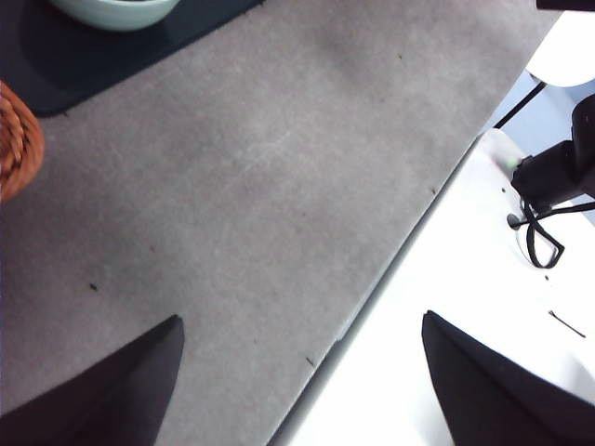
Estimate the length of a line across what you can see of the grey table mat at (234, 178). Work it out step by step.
Physical size ≈ 26.0 cm
Edge pixels: (107, 91), (377, 276)
Size in pixels = √((377 - 107)² + (276 - 91)²) = 327 px
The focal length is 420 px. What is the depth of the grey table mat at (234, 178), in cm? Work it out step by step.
Depth = focal length · physical size / size in pixels = 420 · 26.0 / 327 = 33.4 cm
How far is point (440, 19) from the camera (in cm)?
53.5
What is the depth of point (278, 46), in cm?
40.1
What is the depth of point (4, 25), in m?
0.291
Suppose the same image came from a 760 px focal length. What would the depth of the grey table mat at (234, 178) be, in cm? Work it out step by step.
Depth = focal length · physical size / size in pixels = 760 · 26.0 / 327 = 60.4 cm
